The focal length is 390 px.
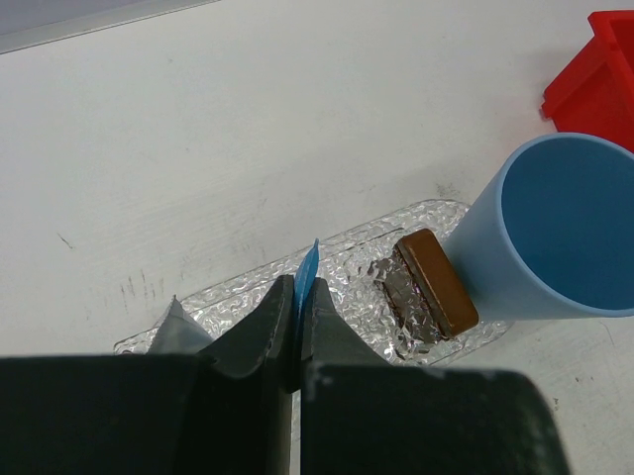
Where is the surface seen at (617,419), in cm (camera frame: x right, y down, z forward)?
(21.2, 12.4, 26.9)

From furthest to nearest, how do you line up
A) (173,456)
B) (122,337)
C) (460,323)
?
(122,337) → (460,323) → (173,456)

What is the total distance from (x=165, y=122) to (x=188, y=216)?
88 millimetres

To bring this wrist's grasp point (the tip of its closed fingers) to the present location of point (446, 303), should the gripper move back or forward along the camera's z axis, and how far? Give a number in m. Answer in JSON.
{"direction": "forward", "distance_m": 0.052}

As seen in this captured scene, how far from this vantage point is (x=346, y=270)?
0.949 ft

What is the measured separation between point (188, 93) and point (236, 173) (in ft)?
0.290

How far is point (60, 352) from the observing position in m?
0.260

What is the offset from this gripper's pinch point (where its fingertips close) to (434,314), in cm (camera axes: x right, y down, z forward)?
(6.9, 2.2, 5.9)

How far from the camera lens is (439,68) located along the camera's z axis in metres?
0.359

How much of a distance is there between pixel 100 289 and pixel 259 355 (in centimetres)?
24.3

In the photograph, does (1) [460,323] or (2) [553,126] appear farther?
(2) [553,126]

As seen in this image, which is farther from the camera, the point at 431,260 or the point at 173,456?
the point at 431,260

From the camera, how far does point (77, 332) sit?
264 millimetres

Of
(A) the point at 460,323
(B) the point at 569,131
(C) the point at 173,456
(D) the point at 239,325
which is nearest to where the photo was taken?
(C) the point at 173,456

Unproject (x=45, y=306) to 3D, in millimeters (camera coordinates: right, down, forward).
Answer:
(-188, 45, 268)

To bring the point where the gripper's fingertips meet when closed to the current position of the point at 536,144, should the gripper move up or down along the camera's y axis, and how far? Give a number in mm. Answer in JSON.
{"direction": "up", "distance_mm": 62}

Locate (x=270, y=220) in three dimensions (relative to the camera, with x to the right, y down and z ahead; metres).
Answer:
(-0.034, -0.017, 0.300)

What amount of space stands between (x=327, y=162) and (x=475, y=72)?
0.174m

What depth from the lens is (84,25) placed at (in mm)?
356

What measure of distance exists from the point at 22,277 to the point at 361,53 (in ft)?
1.088

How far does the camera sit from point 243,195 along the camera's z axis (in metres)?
0.305

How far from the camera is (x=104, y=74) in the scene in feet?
1.091

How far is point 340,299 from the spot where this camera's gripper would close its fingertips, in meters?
0.135

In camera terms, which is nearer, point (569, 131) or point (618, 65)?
point (618, 65)

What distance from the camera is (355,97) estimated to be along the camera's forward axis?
1.122 ft

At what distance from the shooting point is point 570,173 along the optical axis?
0.202 meters

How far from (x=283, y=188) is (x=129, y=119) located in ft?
0.468
